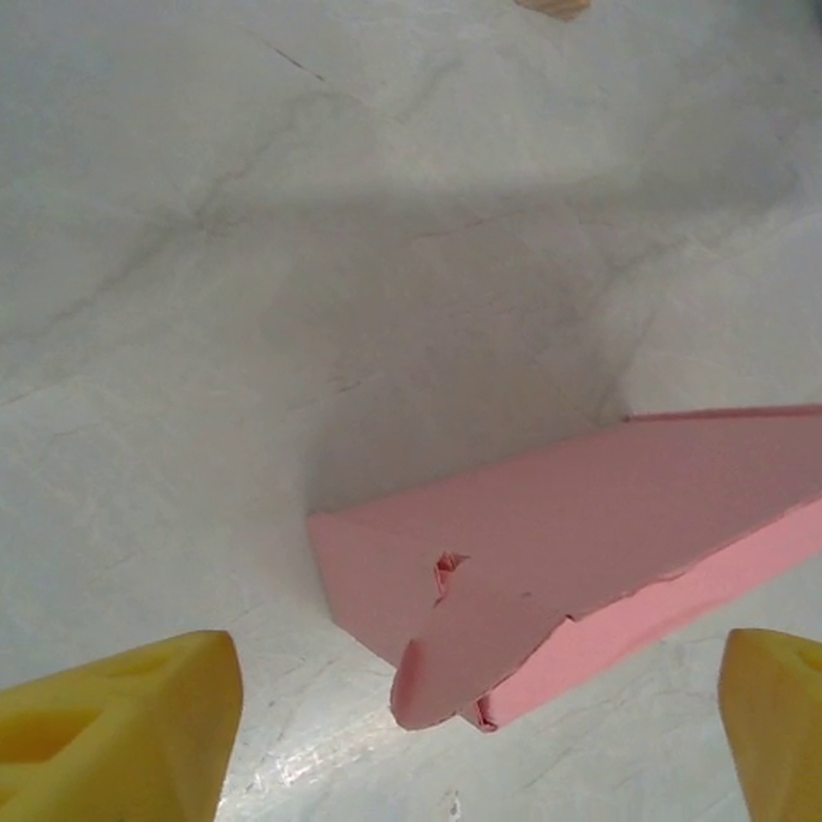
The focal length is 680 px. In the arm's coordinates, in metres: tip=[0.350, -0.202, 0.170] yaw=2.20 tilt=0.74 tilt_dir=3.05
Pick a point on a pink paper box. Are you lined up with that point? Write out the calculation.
Pink paper box: pixel (507, 577)
Where the gripper would land if lowered straight down: (240, 551)
Error right in the image ≈ 0.026 m
Error up in the image ≈ 0.006 m, after correcting for the viewing angle (in raw pixels, the point is below the landing spot)
Image right, in the arm's axes = (cos(yaw), sin(yaw)) = (cos(2.20), sin(2.20)) = (-0.589, 0.808)
Image up, in the arm's axes = (-sin(yaw), cos(yaw)) = (-0.808, -0.589)
Move = error right * image right + error up * image up = 0.026 * (-0.589, 0.808) + 0.006 * (-0.808, -0.589) = (-0.020, 0.017) m
Goal = tip + move = (0.350, -0.202) + (-0.020, 0.017) = (0.330, -0.185) m
Distance to move = sqrt((-0.020)^2 + 0.017^2) = 0.026 m
Lined up (within 0.02 m)? 0.026 >= 0.02, so no
